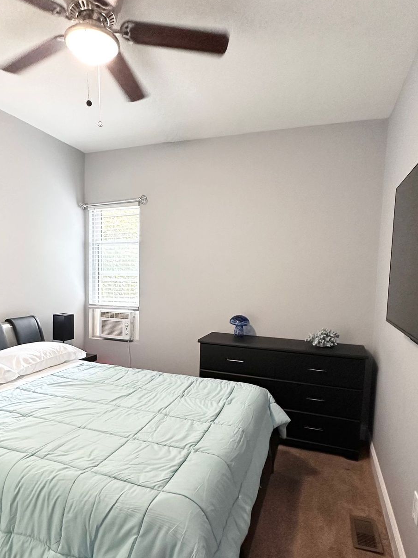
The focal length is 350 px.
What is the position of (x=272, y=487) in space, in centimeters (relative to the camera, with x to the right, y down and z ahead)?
(44, 148, 237)

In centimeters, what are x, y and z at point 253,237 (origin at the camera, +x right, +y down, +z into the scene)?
(43, -39, 358)

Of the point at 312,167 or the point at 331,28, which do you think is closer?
the point at 331,28

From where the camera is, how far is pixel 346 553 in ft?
5.93

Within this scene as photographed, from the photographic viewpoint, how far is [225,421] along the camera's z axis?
1.85 meters

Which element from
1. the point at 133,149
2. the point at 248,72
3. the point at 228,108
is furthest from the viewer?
the point at 133,149

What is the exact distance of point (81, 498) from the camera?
1.17m

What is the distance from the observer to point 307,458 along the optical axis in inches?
111

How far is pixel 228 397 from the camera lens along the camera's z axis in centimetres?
220

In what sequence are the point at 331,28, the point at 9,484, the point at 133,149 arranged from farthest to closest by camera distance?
the point at 133,149
the point at 331,28
the point at 9,484

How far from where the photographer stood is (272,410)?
2375 millimetres

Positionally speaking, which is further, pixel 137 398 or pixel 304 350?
pixel 304 350

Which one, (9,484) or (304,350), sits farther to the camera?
(304,350)

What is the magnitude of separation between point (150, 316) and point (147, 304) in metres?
0.15

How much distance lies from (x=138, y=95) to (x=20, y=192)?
1.64 metres

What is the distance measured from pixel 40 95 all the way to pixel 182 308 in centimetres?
231

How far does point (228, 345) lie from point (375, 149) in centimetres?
215

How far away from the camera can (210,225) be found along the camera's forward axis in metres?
3.72

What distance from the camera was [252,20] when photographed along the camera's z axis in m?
2.04

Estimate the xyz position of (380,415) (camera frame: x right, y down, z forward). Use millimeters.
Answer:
(1305, 1060, 2685)

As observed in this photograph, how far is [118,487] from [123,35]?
6.91ft

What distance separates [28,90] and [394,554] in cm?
388

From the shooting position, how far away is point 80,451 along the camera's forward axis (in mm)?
1463
